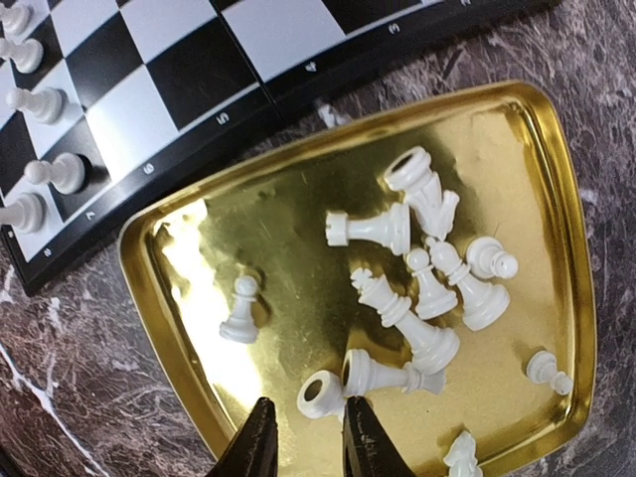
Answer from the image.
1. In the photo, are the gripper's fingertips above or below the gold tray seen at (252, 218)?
In the photo, the gripper's fingertips are below the gold tray seen at (252, 218).
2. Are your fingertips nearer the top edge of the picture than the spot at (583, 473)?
Yes.
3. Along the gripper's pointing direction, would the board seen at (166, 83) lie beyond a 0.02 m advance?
yes
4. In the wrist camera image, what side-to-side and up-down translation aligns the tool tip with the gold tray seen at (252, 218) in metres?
Shift it 0.021 m to the left and 0.041 m up.
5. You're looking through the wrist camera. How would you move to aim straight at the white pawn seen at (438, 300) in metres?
Move 0.044 m to the right and 0.020 m up.
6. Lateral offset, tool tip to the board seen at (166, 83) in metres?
For the board seen at (166, 83): 0.050 m to the left.
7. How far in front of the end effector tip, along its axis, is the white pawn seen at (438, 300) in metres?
The white pawn seen at (438, 300) is 0.029 m ahead.
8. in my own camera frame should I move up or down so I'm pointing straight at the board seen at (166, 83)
Needs to go up.
